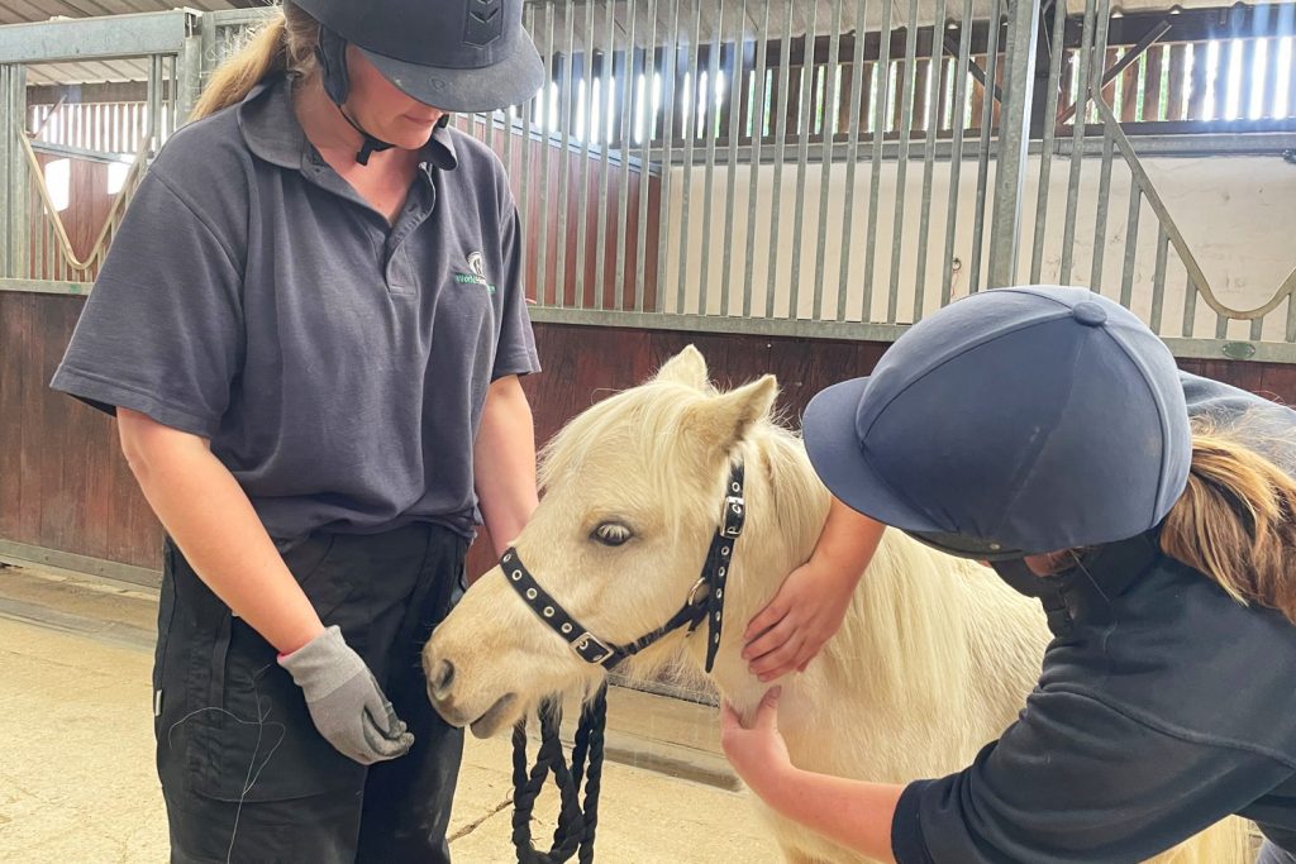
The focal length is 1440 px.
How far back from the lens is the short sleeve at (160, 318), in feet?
About 4.3 ft.
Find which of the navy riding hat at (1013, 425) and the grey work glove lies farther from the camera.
The grey work glove.
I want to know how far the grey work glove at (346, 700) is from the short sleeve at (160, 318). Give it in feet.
About 1.3 ft.
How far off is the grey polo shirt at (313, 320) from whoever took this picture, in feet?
About 4.5 ft.
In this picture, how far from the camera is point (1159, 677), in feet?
About 3.8 ft.
